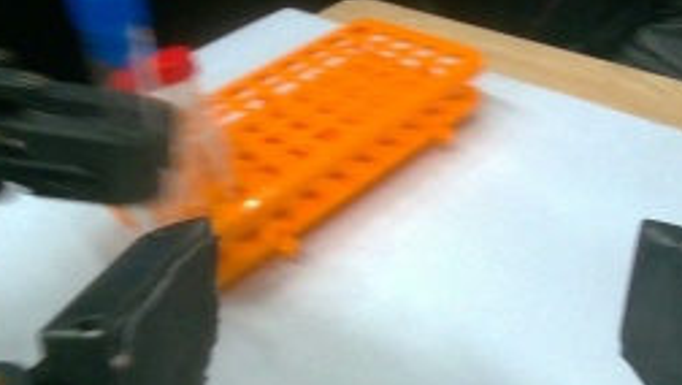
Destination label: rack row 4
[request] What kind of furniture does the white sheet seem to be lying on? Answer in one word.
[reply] Table
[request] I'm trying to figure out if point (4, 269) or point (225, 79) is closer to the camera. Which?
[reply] point (4, 269)
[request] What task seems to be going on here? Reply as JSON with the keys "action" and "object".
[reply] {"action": "handling near a rack", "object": "capped tube"}
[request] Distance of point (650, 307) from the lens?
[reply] around 8.8 cm
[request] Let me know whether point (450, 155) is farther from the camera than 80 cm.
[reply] no
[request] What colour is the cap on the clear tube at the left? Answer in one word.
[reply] Red
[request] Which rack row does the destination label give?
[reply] The destination label gives row 4.
